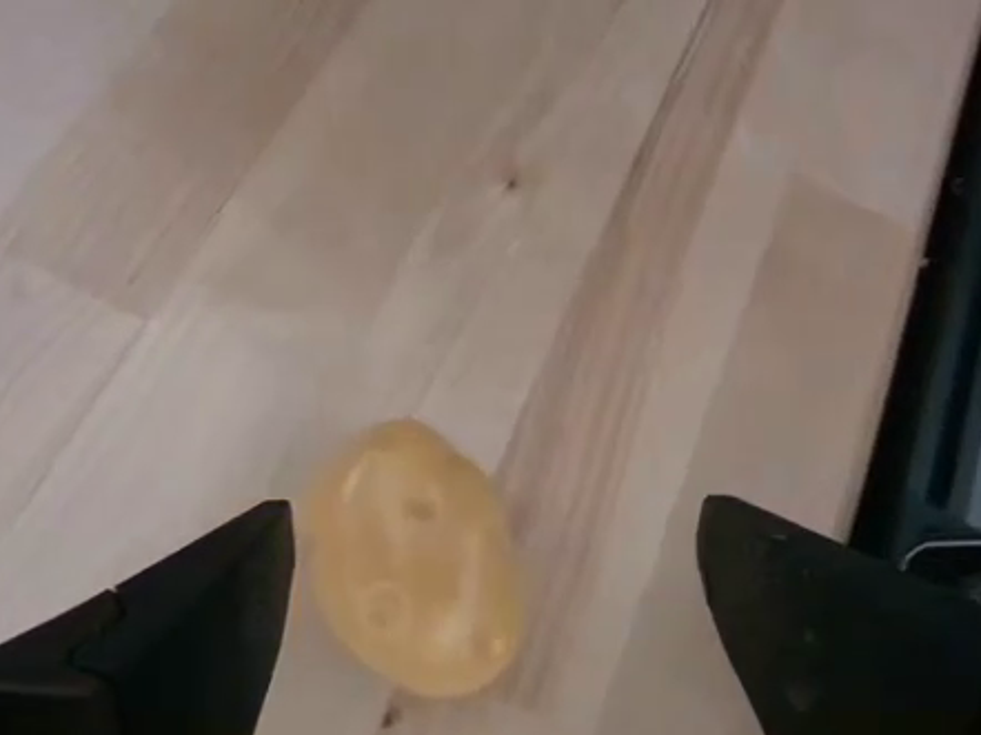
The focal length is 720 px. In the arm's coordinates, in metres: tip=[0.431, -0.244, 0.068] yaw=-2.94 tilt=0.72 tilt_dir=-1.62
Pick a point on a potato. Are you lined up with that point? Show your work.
Potato: pixel (409, 554)
Spot straight below the gripper: (431, 560)
Gap right in the picture ≈ -0.004 m
Gap up in the picture ≈ 0.002 m
Picture right, in the arm's axes = (cos(yaw), sin(yaw)) = (cos(-2.94), sin(-2.94)) = (-0.980, -0.200)
Picture up, in the arm's axes = (-sin(yaw), cos(yaw)) = (0.200, -0.980)
Move = gap right × picture right + gap up × picture up = -0.004 × (-0.980, -0.200) + 0.002 × (0.200, -0.980) = (0.004, -0.001) m
Target = tip + move = (0.431, -0.244) + (0.004, -0.001) = (0.435, -0.245) m
Distance to move = √(0.004² + (-0.001)²) = 0.004 m
Lined up (within 0.02 m)? 0.004 < 0.02, so yes
